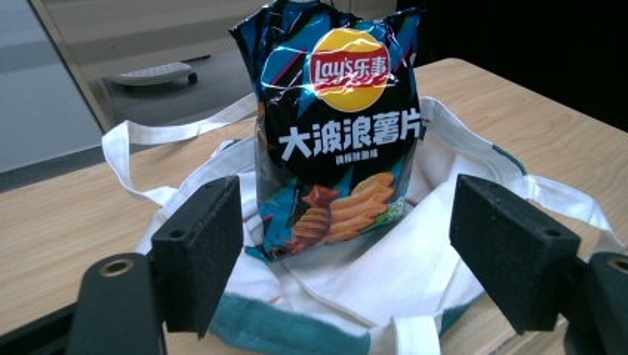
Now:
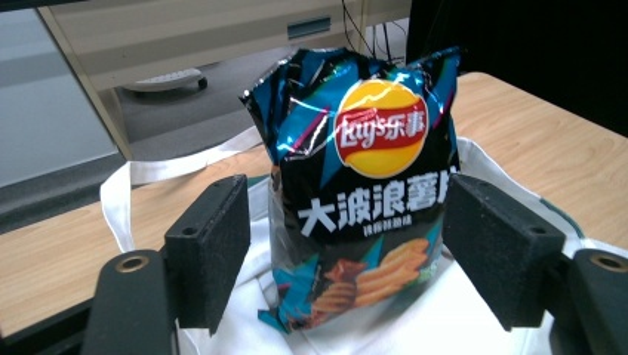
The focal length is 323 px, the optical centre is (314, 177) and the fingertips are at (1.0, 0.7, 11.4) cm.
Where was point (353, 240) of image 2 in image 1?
[326, 167]
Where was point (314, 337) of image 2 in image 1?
[295, 269]
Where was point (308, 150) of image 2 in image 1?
[288, 85]
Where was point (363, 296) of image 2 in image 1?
[337, 224]
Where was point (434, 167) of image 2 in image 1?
[396, 107]
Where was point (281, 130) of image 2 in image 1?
[264, 66]
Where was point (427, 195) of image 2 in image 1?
[390, 132]
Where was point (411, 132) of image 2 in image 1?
[375, 73]
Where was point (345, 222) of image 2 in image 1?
[319, 150]
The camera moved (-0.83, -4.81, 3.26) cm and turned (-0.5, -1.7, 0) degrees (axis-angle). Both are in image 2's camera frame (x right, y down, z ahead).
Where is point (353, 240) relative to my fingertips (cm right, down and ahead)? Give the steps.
Same point in image 1: (326, 167)
Lens distortion: small
Corrected for the turn = (326, 167) rotated by (0.5, 1.7, 0) degrees = (336, 164)
Shift in y = 164 - 240 = -76 px
Pixels from centre = 164 - 177 = -13 px
Depth = (focal length · move down - pixels from centre · move ahead) / shift = (323 · (-4.81) - (-13) · 3.26) / (-76) = (-1553.63 - (-42.38)) / (-76) = -1511.25 / (-76) = 19.9 cm
Right of the camera = (x - centre x) · depth / focal length = (353 - 314) · 19.9 / 323 = 2.4 cm
Down from the camera = (y - centre y) · depth / focal length = (240 - 177) · 19.9 / 323 = 3.9 cm
Offset = (right, down, depth) - fingertips = (2.4, 3.9, 19.9) - (1.0, 0.7, 11.4) = (1.4, 3.2, 8.5) cm
Between the fingers? no
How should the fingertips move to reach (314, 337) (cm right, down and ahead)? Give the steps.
Same point in image 1: (295, 269)
Lens distortion: small
Corrected for the turn = (295, 269) rotated by (0.5, 1.7, 0) degrees = (305, 266)
Shift in y = 266 - 337 = -71 px
Pixels from centre = 266 - 177 = 89 px
Depth = (focal length · move down - pixels from centre · move ahead) / shift = (323 · (-4.81) - 89 · 3.26) / (-71) = (-1553.63 - 290.14) / (-71) = -1843.77 / (-71) = 26.0 cm
Right of the camera ≈ 0.0 cm
Down from the camera ≈ 13.1 cm
Offset = (right, down, depth) - fingertips = (0.0, 13.1, 26.0) - (1.0, 0.7, 11.4) = (-1.0, 12.4, 14.6) cm
Between the fingers? no
